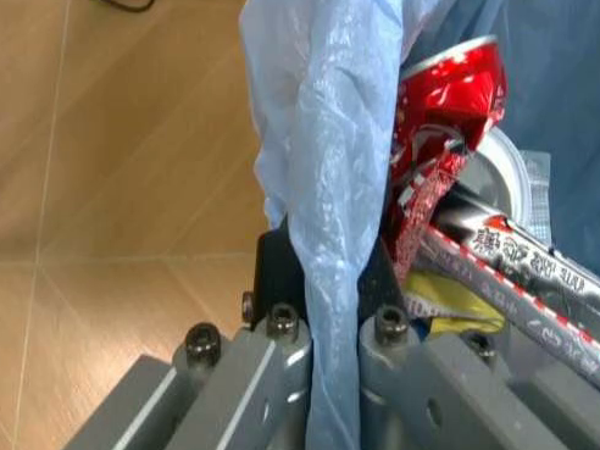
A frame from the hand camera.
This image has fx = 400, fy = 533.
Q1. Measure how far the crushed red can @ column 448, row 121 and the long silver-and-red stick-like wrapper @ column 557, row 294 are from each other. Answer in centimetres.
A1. ~6.3 cm

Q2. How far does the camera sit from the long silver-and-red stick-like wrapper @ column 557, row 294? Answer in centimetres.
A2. ~14.9 cm

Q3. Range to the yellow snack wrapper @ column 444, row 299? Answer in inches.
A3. ~7.3 in

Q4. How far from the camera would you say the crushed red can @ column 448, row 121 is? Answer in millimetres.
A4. ~145 mm

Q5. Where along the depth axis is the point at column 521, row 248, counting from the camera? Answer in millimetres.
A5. ~159 mm

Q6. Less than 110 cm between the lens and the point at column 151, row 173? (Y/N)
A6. Y

